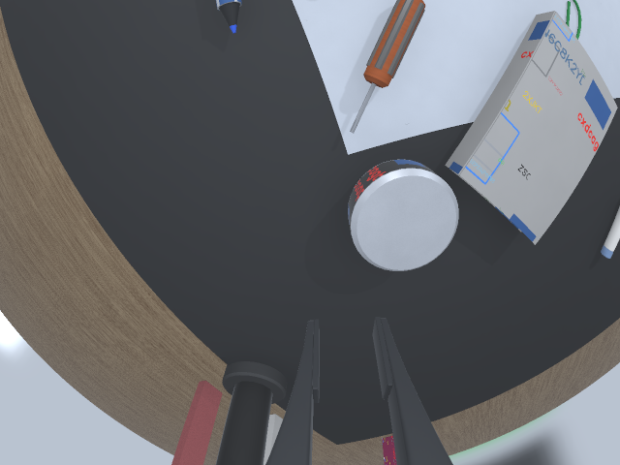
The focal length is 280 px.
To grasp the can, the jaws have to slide right.
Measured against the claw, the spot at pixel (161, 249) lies left.
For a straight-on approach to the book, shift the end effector 16 cm to the right and 10 cm up.
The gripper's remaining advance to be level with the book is 9 cm.
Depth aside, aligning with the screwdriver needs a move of 3 cm to the right and 13 cm up.
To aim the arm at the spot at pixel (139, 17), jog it 16 cm to the left and 18 cm up.
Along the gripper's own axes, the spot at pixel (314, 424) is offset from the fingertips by 1 cm to the left, 41 cm down and 11 cm forward.
